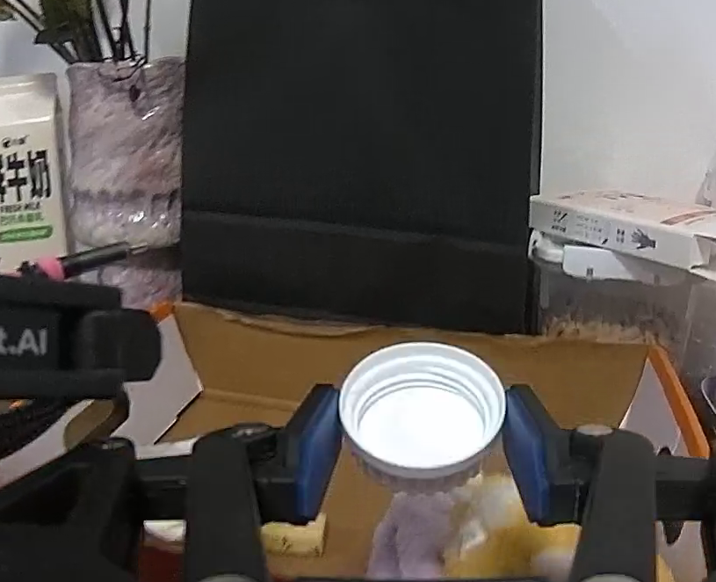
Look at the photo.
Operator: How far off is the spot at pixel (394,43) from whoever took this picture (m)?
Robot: 0.389
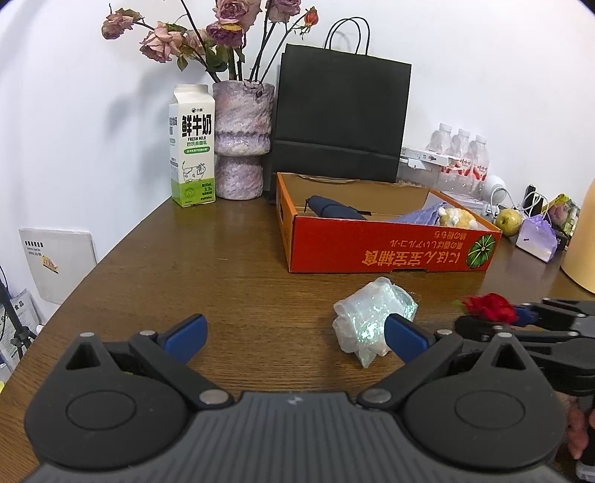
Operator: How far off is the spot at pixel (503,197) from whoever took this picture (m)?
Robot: 0.603
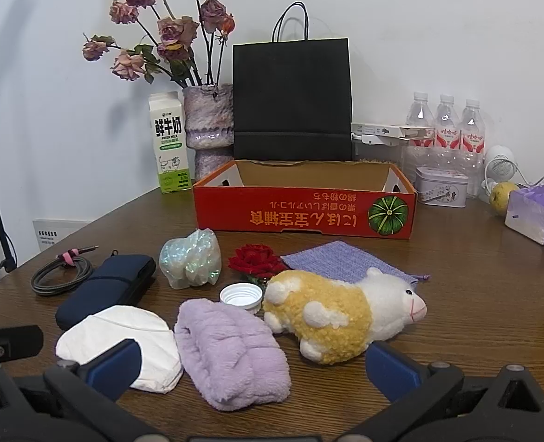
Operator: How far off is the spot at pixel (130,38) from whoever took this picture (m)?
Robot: 0.852
